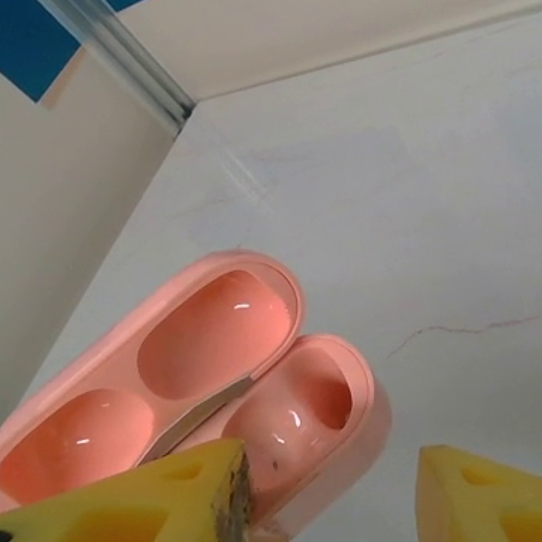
the case at (349, 421) depth from viewpoint = 9 cm.
